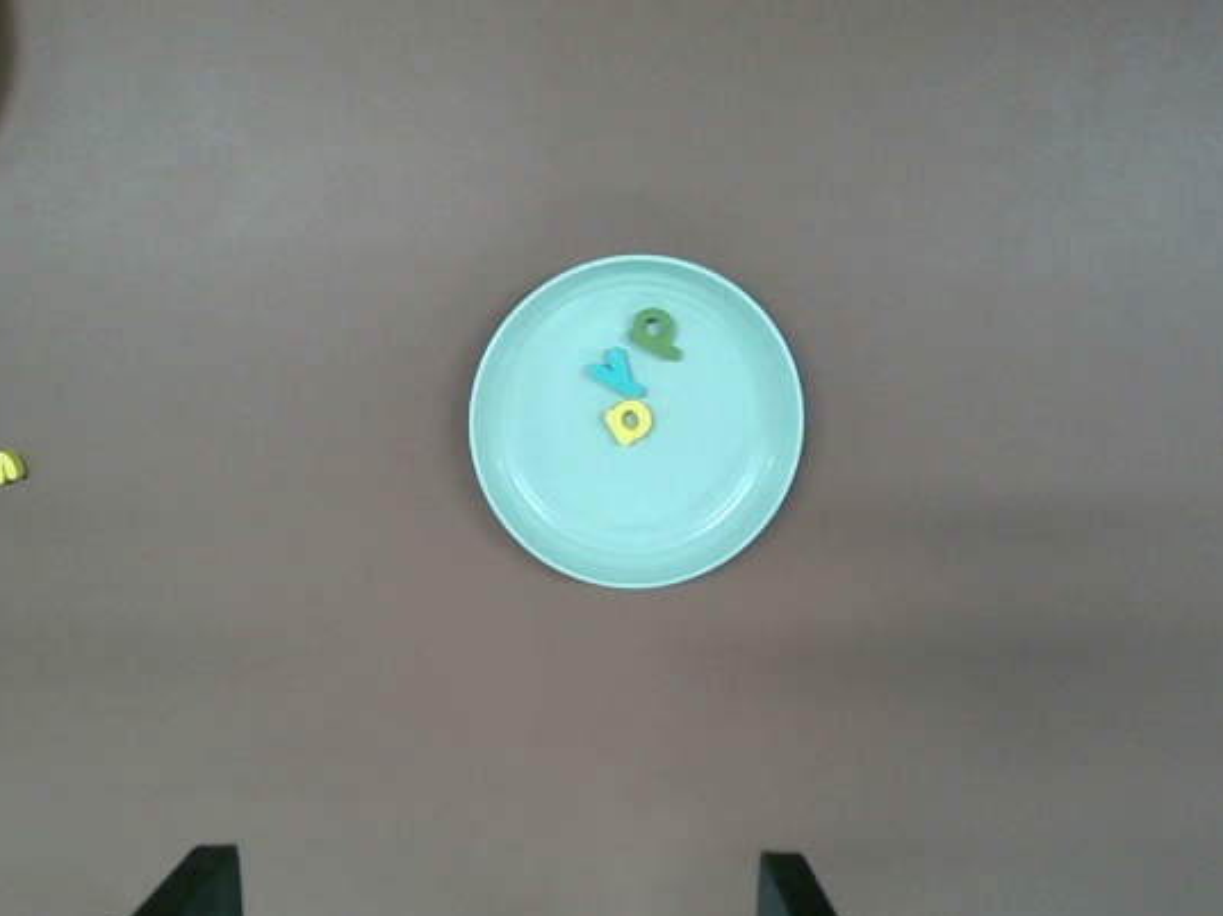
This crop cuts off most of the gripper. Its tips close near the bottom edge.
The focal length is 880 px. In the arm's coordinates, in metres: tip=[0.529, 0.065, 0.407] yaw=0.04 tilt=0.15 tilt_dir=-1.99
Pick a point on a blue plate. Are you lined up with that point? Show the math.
Blue plate: pixel (613, 506)
Where the gripper would land: (584, 485)
Error right in the image ≈ 0.017 m
Error up in the image ≈ -0.014 m
Image right, in the arm's axes = (cos(yaw), sin(yaw)) = (cos(0.04), sin(0.04)) = (0.999, 0.040)
Image up, in the arm's axes = (-sin(yaw), cos(yaw)) = (-0.040, 0.999)
Move = error right × image right + error up × image up = 0.017 × (0.999, 0.040) + (-0.014) × (-0.040, 0.999) = (0.018, -0.013) m
New position = tip + move = (0.529, 0.065) + (0.018, -0.013) = (0.547, 0.052) m
Length of the move = √(0.018² + (-0.013)²) = 0.022 m
Lined up (within 0.02 m)? 0.022 ≥ 0.02, so no
